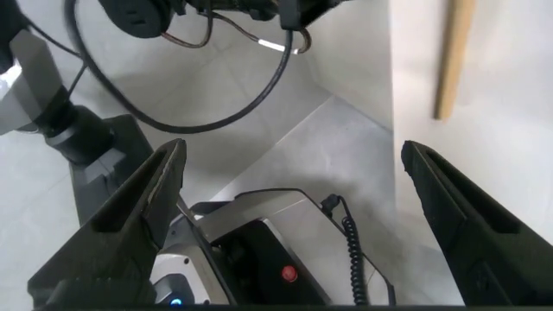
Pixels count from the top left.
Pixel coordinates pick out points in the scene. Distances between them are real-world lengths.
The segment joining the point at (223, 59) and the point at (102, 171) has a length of 40.6 centimeters.
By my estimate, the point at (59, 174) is 62.9 centimeters from the camera.
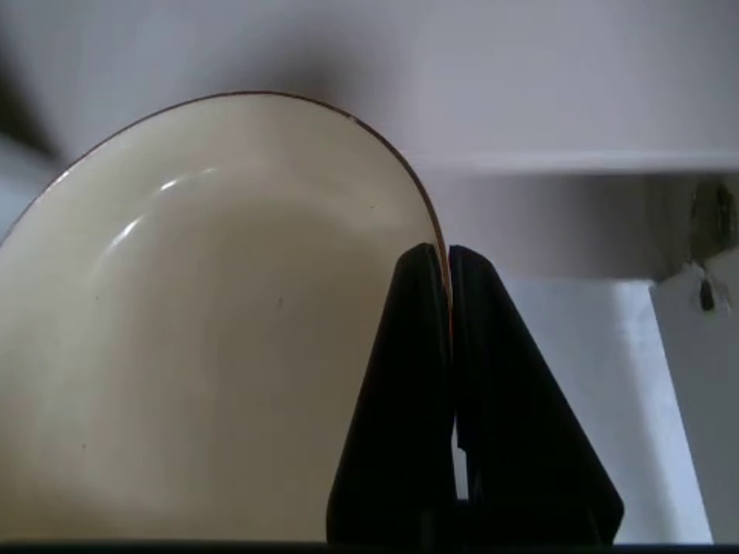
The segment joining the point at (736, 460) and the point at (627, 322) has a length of 22.6 centimeters.
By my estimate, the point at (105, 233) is 17.5 centimeters from the camera.
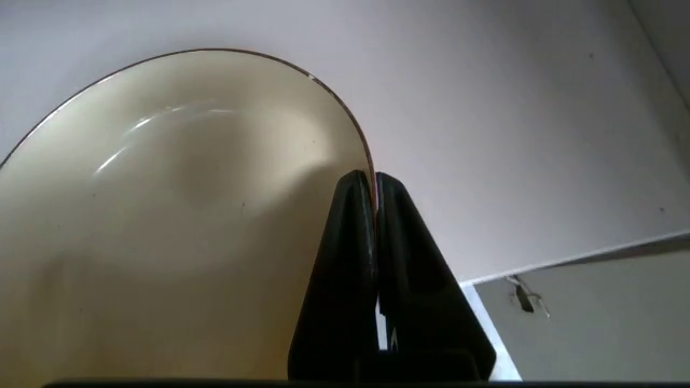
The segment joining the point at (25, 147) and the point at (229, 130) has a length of 7.7 centimeters.
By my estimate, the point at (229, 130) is 15.4 centimeters from the camera.
